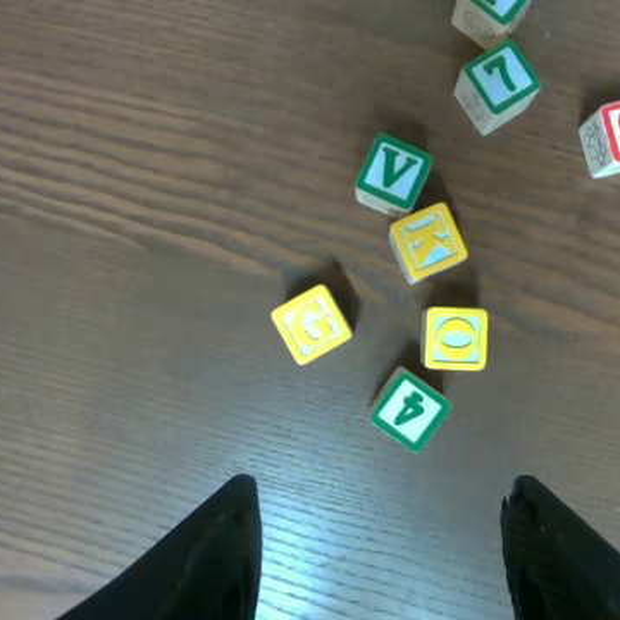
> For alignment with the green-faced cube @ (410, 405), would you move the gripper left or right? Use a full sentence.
To line up with the green-faced cube @ (410, 405), the gripper must shift right.
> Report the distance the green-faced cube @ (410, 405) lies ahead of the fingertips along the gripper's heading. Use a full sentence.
The gripper's remaining advance to be level with the green-faced cube @ (410, 405) is 0.153 m.
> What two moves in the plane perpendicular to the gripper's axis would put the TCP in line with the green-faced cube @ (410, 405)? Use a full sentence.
Aligning the claw with the green-faced cube @ (410, 405) in the tool frame takes 0.017 m to the right and 0.088 m down.
